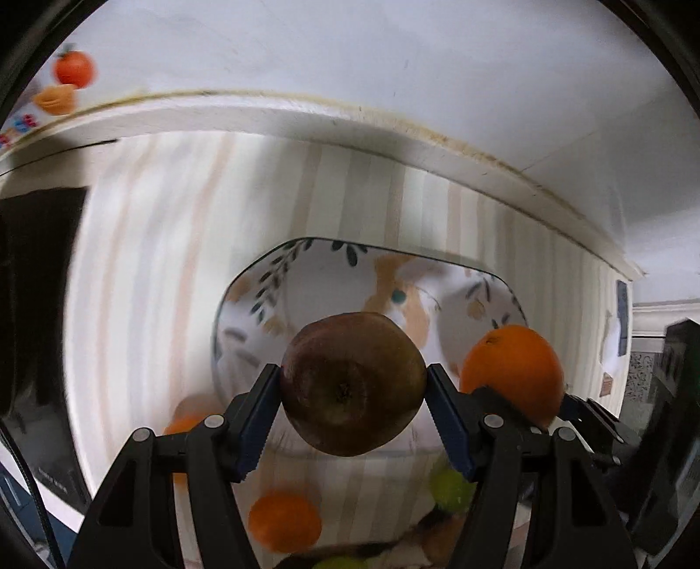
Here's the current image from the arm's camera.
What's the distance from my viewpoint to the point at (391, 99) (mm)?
Approximately 164 millimeters.
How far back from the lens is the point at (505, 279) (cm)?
Its depth is about 25.5 centimeters.
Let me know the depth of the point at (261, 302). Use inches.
Estimated at 7.2 inches.
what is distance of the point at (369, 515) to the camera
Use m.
0.203 meters or so.
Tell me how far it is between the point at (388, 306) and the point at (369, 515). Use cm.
About 21.3 centimeters, straight-line.
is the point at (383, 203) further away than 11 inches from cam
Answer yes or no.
No.
